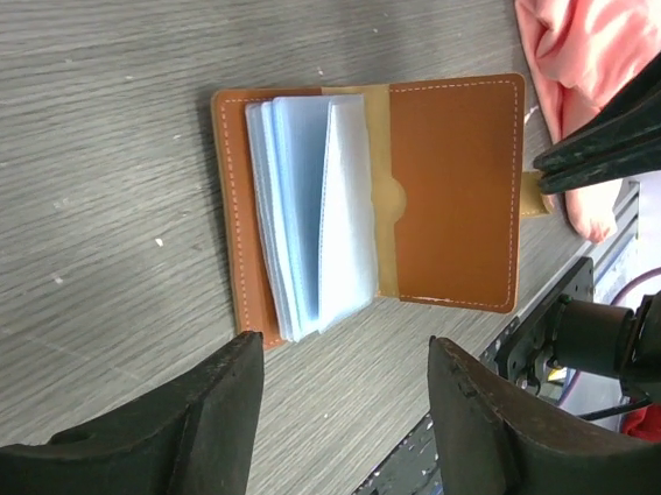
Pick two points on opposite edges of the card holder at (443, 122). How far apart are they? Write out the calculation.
Actual span: about 9.7 cm
Edges: (371, 86), (394, 296)
Apparent span = sqrt((394 - 371)^2 + (296 - 86)^2) = 211 px
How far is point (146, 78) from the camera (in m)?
0.163
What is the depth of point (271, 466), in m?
0.230
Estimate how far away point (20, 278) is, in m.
0.144
